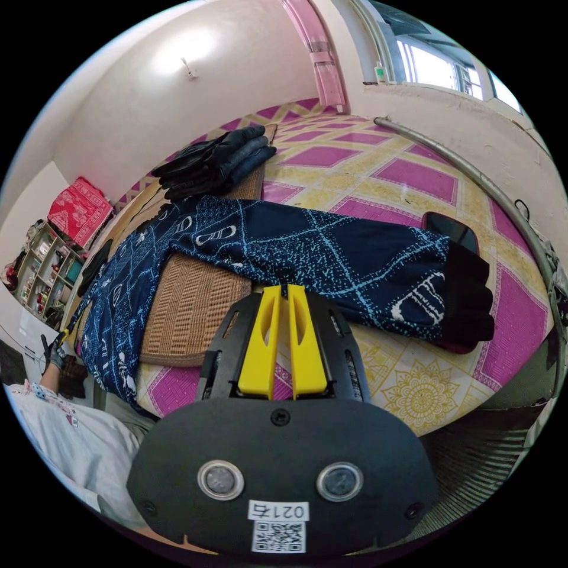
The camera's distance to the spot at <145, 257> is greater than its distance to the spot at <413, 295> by 9.7 inches.
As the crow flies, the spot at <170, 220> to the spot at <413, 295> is 26.7 inches.
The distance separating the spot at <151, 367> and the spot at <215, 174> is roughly 19.8 inches.
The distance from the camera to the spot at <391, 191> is 11.8 inches.
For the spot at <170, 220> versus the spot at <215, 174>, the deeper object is the spot at <170, 220>.
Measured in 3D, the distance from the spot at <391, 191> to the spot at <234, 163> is 17.2 inches.
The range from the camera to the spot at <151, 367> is 9.4 inches.
